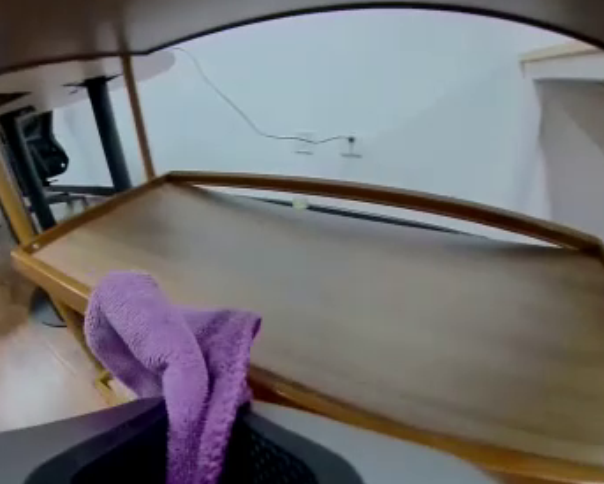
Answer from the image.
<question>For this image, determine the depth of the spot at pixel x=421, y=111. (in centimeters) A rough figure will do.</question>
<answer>Estimated at 88 centimeters.</answer>
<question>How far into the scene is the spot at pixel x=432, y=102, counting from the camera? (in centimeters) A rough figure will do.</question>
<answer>Maybe 86 centimeters.</answer>
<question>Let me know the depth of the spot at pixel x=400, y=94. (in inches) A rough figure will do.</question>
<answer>I'd say 35 inches.</answer>
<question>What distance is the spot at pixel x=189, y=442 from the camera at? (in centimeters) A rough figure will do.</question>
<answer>The camera is 6 centimeters from the spot at pixel x=189, y=442.</answer>
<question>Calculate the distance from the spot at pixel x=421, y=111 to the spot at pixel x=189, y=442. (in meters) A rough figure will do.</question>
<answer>Somewhere around 1.06 meters.</answer>
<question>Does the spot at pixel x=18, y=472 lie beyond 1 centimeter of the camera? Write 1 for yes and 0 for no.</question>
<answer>1</answer>
